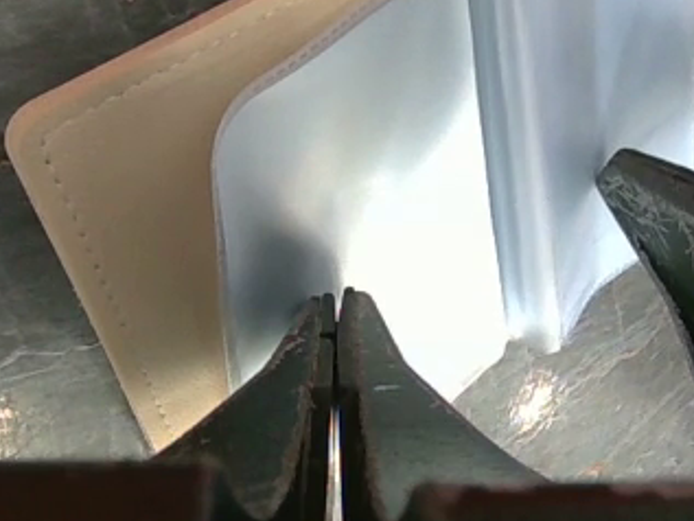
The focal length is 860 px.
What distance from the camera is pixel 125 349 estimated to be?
12.9 cm

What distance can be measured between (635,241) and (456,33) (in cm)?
5.8

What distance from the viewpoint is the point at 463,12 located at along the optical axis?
0.138 metres

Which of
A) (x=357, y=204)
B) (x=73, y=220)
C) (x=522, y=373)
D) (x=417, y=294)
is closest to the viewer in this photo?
(x=73, y=220)

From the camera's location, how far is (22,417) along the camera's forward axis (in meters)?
0.127

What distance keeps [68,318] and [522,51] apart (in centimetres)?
8.4

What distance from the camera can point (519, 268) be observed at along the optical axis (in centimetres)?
17.6

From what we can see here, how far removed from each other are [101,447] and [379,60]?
76 mm

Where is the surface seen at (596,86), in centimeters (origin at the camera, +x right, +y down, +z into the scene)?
(4.7, -3.3, 15.8)

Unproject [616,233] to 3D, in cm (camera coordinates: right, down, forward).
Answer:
(5.8, -0.6, 18.6)

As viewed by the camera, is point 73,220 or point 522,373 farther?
point 522,373

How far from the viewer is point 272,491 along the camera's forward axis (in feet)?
0.231

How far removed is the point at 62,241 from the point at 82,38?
27 millimetres

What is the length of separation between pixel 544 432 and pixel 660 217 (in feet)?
0.313

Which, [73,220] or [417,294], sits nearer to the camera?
[73,220]

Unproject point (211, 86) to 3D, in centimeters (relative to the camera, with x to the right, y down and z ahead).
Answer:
(-1.9, -2.4, 11.6)

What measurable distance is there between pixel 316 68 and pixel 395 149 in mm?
23

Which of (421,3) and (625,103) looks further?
(625,103)

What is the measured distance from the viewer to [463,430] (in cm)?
9.0

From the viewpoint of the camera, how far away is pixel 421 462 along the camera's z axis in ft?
0.266

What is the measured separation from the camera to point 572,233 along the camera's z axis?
0.173m

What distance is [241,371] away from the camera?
0.474 feet

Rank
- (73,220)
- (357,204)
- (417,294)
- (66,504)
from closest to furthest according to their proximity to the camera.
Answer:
(66,504) < (73,220) < (357,204) < (417,294)
